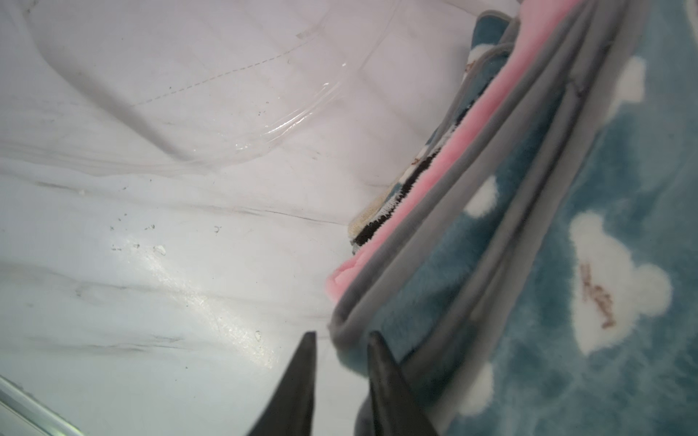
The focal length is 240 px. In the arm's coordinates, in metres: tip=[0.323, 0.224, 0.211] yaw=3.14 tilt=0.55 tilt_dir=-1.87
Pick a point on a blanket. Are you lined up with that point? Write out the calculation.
Blanket: at (566, 226)
Where the gripper would land: (341, 345)
Gap right in the picture: about 0.094 m
Gap up in the picture: about 0.044 m
Picture right, in the arm's axes = (cos(yaw), sin(yaw)) = (cos(3.14), sin(3.14)) = (-1.000, 0.002)
Picture up, in the arm's axes = (-sin(yaw), cos(yaw)) = (-0.002, -1.000)
Move = gap right * picture right + gap up * picture up = 0.094 * (-1.000, 0.002) + 0.044 * (-0.002, -1.000) = (-0.094, -0.044) m
Target = tip + move = (0.323, 0.224) + (-0.094, -0.044) = (0.229, 0.180) m
Distance to move = sqrt((-0.094)^2 + (-0.044)^2) = 0.104 m
Lined up (within 0.02 m)? 0.104 >= 0.02, so no
